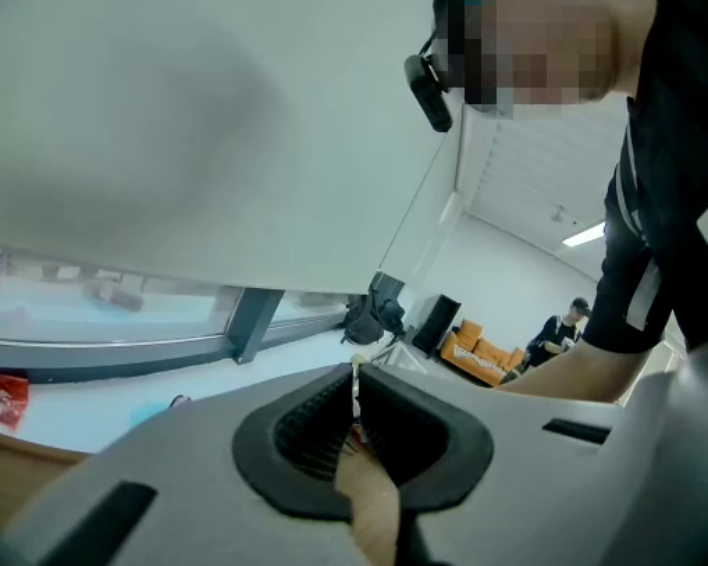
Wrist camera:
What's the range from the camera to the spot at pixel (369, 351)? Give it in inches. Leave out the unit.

59.3

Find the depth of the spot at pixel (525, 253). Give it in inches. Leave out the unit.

127.9

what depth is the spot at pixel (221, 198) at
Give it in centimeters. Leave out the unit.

34.7

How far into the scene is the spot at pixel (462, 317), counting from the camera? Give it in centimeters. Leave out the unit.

349.3

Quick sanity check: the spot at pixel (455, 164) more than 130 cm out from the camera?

yep

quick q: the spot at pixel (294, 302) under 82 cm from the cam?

nope

